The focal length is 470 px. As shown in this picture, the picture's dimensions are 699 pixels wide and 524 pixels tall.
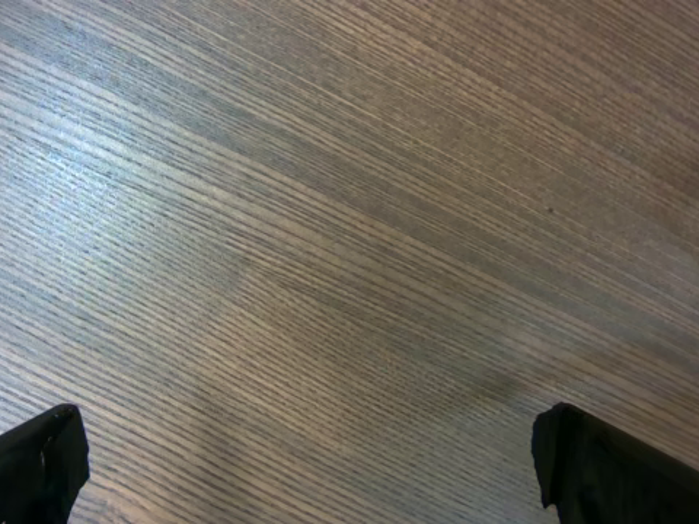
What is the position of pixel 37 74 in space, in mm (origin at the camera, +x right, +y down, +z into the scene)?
(-106, -63, 152)

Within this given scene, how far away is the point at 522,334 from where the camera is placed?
0.607 feet

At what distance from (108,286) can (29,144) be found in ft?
0.18

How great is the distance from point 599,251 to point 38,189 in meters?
0.21

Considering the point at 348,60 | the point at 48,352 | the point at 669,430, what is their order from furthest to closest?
the point at 669,430 > the point at 348,60 > the point at 48,352

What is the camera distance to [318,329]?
16.9cm

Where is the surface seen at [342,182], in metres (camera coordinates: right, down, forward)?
(-0.003, -0.029, 0.173)

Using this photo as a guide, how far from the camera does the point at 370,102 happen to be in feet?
0.58

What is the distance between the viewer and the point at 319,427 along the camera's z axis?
0.549ft

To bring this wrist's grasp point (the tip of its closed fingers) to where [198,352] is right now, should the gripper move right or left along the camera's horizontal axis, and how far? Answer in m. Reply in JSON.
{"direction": "left", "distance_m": 0.045}

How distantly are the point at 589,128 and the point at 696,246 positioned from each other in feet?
0.22

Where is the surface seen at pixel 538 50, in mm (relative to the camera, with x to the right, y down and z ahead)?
(74, -84, 192)

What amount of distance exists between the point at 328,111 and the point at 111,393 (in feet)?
0.41

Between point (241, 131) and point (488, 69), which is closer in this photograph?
point (241, 131)

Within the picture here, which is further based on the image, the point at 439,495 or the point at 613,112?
the point at 613,112

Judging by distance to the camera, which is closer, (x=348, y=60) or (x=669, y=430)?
(x=348, y=60)

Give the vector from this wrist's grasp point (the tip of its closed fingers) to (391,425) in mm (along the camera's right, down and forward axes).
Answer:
(22, 26, 78)

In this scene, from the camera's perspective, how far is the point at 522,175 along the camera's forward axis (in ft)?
0.62

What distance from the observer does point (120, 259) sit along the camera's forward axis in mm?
155

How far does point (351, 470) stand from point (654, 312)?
137 mm

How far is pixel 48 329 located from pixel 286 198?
9.1 cm

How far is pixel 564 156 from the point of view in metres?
0.19

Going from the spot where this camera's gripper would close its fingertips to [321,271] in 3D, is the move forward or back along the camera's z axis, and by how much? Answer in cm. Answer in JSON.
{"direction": "forward", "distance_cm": 7.5}

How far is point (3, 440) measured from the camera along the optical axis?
72 millimetres

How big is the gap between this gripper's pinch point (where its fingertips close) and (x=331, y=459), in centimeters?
8.1

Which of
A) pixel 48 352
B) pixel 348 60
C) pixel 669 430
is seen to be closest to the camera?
pixel 48 352

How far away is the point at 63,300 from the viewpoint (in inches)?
5.95
